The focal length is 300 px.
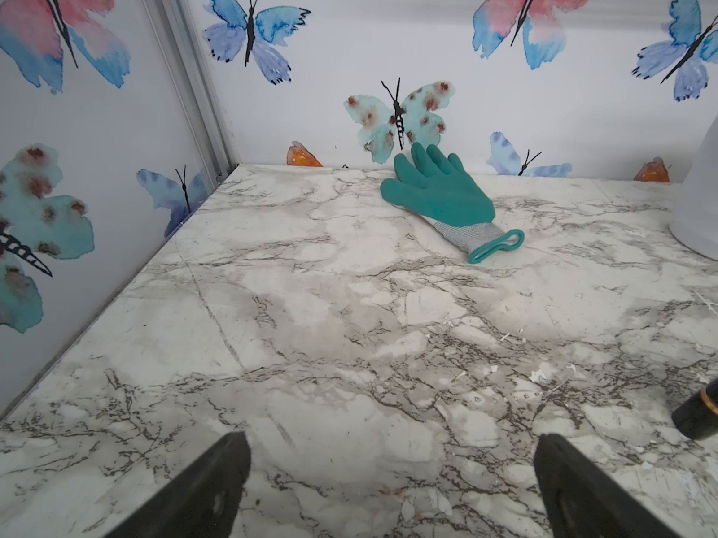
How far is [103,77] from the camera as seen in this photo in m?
0.343

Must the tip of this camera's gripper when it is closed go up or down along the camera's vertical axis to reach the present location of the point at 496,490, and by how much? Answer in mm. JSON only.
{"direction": "down", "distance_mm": 60}

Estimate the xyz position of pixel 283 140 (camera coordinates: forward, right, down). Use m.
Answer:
(0.469, -0.110, -0.180)

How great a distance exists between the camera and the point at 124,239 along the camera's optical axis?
0.369m

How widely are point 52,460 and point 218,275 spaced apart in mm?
147

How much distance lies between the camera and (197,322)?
0.252 meters

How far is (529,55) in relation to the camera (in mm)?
362

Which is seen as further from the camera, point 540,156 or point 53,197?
point 540,156

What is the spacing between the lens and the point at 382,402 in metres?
0.193

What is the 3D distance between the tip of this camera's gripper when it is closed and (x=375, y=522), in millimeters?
88

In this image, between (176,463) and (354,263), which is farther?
(354,263)

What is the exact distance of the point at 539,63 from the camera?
0.365m

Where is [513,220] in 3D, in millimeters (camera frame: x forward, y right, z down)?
(330, 178, -51)

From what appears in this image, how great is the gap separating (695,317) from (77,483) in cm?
43.4

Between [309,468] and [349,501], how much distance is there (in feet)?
0.091

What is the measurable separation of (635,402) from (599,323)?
61 mm

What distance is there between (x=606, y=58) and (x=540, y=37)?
0.089 meters

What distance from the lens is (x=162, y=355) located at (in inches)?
9.12

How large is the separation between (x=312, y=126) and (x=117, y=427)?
390 millimetres

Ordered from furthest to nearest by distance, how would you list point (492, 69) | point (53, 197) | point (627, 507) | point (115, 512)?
1. point (492, 69)
2. point (53, 197)
3. point (115, 512)
4. point (627, 507)

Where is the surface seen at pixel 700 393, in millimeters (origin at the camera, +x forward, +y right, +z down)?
(152, 196, 67)

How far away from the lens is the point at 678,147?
0.390 m

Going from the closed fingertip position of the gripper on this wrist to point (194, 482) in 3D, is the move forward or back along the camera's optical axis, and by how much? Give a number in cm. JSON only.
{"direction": "back", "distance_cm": 1.9}

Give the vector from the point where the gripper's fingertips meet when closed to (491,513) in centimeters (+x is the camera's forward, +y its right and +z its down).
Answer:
(5.3, 5.8, 6.6)

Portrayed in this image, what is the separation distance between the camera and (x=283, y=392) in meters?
0.204

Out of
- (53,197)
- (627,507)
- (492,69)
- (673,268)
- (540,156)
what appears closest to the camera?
(627,507)

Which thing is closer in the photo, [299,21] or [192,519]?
[192,519]
